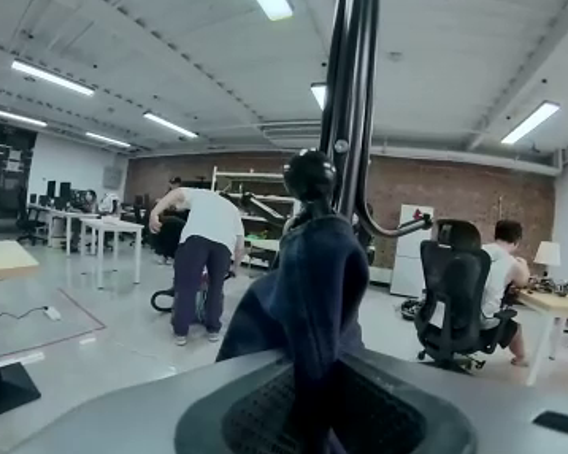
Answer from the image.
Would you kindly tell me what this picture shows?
It shows a wide-angle view of a workshop-like office with a brick wall, where one person bends over and another sits at a desk, with a dark cloth-like object and black poles close to the camera.
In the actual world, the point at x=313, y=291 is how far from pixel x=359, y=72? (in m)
0.21 m.
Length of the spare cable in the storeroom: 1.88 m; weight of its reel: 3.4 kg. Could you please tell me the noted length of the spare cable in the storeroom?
The spare cable in the storeroom is noted as 1.88 m long.
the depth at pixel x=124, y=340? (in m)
1.58 m.
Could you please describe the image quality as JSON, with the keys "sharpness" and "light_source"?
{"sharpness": "somewhat soft", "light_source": "ceiling strip lights"}
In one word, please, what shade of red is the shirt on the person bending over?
White
